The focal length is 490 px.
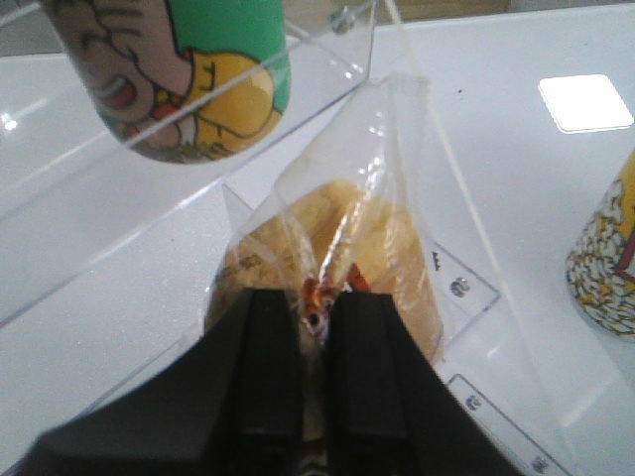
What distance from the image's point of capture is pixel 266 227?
139 mm

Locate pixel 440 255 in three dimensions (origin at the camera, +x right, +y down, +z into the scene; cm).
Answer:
(9.1, 3.0, 36.5)

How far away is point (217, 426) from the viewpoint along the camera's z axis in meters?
0.068

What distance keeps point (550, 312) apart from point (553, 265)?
3.9 cm

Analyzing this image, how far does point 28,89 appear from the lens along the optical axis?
0.487 m

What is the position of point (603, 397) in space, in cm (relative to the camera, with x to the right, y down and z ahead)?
(17.6, 11.2, 30.3)

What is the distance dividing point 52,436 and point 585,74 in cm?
53.4

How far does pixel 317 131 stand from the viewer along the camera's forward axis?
442 millimetres

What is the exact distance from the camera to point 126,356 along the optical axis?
0.323 m

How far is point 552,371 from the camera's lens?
313mm

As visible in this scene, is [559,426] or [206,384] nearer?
[206,384]

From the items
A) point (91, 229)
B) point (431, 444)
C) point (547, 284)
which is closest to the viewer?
point (431, 444)

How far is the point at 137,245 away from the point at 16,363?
4.29 inches

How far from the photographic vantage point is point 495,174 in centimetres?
40.9

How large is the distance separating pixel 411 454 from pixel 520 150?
0.400 m

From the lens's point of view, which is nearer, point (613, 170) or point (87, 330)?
point (87, 330)

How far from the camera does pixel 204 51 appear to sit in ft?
0.469

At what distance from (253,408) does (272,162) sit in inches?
13.92

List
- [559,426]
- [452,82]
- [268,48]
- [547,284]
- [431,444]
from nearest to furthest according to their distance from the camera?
1. [431,444]
2. [268,48]
3. [559,426]
4. [547,284]
5. [452,82]

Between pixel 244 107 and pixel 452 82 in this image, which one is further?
pixel 452 82

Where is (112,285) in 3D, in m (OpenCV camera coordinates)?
(-0.149, 0.050, 0.355)

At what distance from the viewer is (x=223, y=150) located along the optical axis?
0.600ft

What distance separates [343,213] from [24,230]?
0.348m
